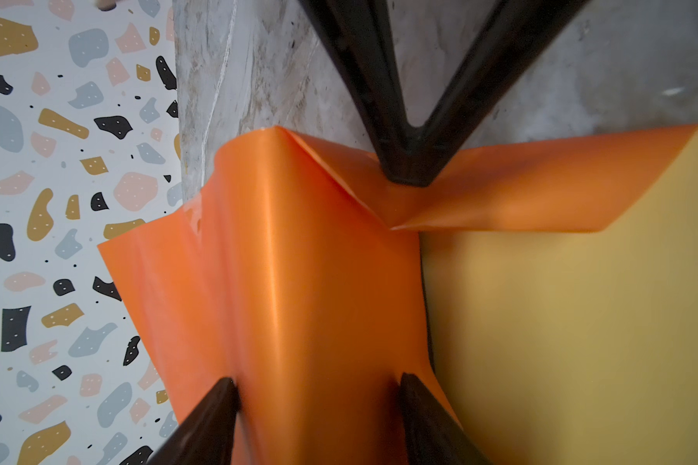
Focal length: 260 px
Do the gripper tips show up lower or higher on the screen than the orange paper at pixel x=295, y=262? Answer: lower
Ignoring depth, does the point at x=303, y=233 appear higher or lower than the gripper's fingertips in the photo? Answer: higher
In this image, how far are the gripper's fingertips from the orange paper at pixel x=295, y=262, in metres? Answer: ~0.055 m
